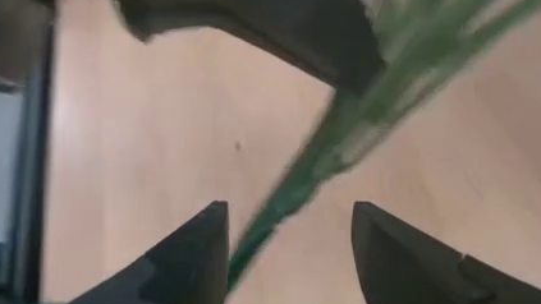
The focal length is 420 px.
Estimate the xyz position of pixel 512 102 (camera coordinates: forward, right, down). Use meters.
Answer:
(0.213, 0.123, -0.025)

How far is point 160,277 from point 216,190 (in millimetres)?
178

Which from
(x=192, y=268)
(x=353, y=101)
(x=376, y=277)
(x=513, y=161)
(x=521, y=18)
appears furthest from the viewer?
(x=521, y=18)

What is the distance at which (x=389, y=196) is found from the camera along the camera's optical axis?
0.693 ft

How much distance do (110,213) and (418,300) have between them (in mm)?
222

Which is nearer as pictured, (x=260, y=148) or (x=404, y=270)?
(x=404, y=270)

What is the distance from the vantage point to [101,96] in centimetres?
30.2

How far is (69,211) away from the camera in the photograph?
0.266m

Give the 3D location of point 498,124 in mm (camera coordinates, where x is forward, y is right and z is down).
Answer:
(211, 114, -14)

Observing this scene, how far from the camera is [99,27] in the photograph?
33.9 centimetres

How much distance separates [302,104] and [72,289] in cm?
17.6

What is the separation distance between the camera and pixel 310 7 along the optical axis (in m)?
0.118

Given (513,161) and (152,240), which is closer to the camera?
(513,161)

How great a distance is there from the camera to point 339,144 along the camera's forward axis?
0.133 metres

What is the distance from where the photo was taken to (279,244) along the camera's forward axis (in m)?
0.217

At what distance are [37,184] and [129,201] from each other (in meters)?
0.082

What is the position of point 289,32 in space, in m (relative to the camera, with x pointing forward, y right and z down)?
(0.119, 0.005, -0.034)

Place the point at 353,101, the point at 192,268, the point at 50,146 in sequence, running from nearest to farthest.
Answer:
the point at 192,268 < the point at 353,101 < the point at 50,146

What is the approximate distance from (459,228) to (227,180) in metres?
0.124

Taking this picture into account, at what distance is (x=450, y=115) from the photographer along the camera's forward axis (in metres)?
0.220

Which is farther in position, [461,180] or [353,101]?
[461,180]

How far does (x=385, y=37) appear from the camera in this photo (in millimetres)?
132
